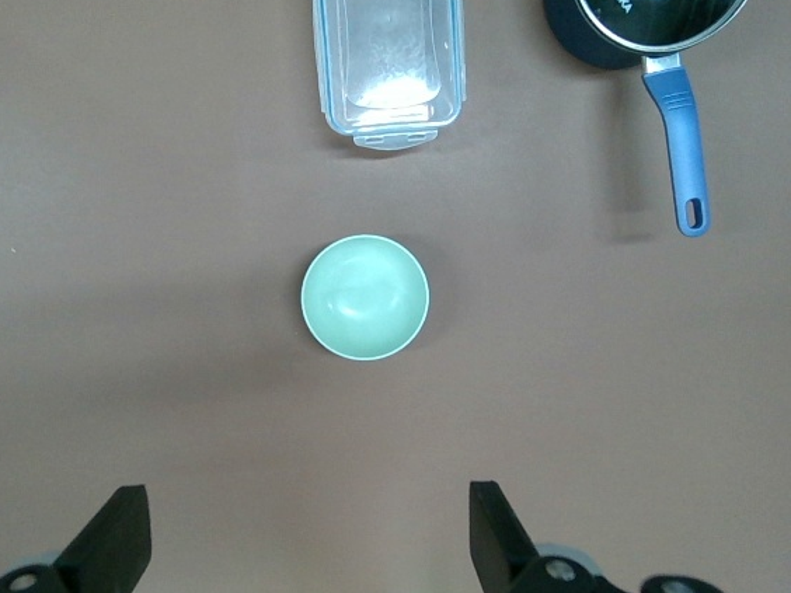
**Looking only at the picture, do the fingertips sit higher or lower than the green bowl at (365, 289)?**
lower

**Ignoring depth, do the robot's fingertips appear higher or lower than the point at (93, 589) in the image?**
higher

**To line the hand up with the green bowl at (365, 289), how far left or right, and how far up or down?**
right: 3.7 cm; up: 1.5 cm

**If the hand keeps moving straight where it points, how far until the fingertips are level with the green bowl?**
44.7 cm

